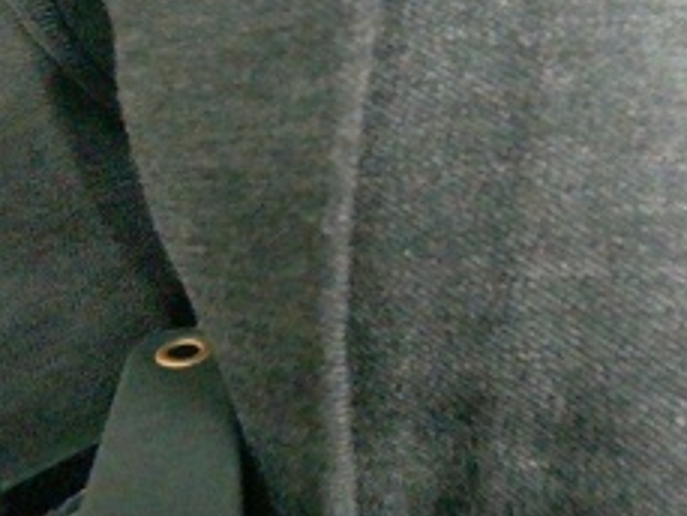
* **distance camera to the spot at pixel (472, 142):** 6 cm.
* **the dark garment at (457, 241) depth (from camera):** 6 cm.
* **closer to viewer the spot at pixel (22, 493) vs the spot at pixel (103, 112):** The spot at pixel (22, 493).
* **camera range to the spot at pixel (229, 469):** 7 cm.
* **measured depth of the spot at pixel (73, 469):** 8 cm.
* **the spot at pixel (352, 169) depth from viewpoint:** 6 cm.
